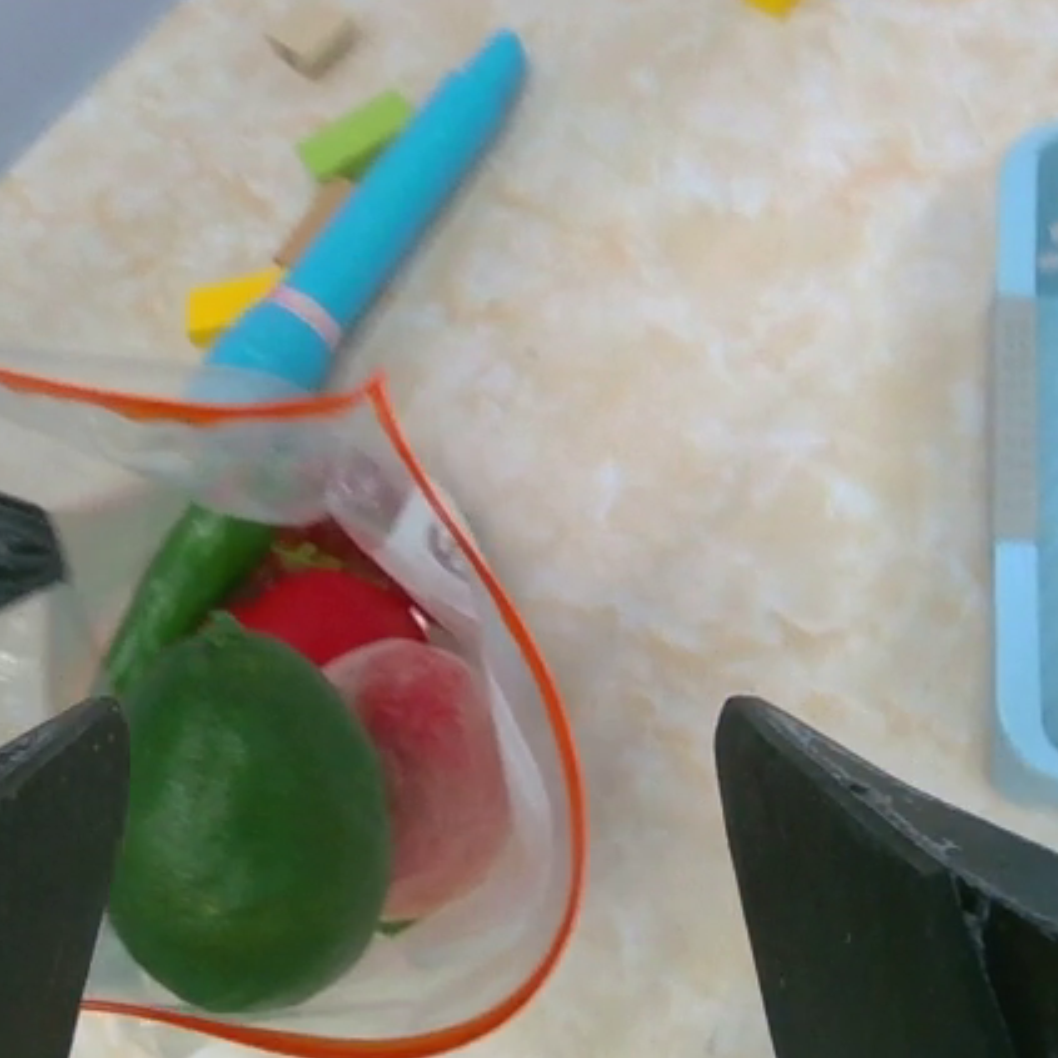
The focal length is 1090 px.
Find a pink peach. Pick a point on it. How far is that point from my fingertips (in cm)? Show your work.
Where the fingertips would meet: at (422, 719), depth ≈ 14.9 cm
Pink peach: at (441, 774), depth ≈ 26.5 cm
Ahead = object depth - fingertip depth = 26.5 - 14.9 = 11.6 cm
Right of the fingertips ≈ 0.2 cm
Down from the fingertips ≈ 2.9 cm
Straight-line distance = √(ahead² + right² + down²) = √(11.6² + 0.2² + 2.9²) = 12.0 cm
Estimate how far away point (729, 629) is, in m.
0.388
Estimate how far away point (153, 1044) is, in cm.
38.1
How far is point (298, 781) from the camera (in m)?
0.214
